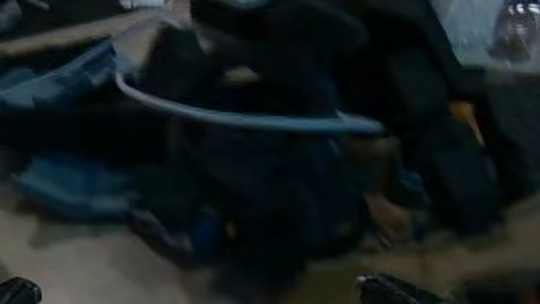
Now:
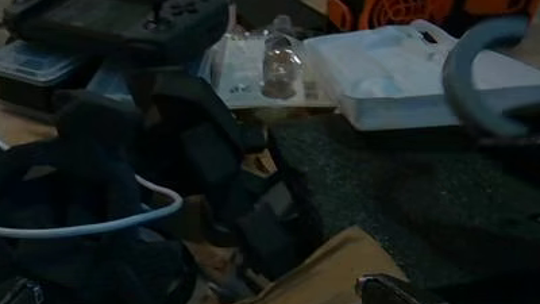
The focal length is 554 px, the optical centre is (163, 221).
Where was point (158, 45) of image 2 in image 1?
out of view
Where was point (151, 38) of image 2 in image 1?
out of view
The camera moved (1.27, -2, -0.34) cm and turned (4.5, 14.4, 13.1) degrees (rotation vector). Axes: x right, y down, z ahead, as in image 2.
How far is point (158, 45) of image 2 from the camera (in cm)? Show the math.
Same point in image 1: out of view, so can't triangulate
Estimated depth ~ 38.9 cm
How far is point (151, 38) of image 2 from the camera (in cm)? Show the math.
Same point in image 1: out of view, so can't triangulate
Estimated depth ~ 39.3 cm
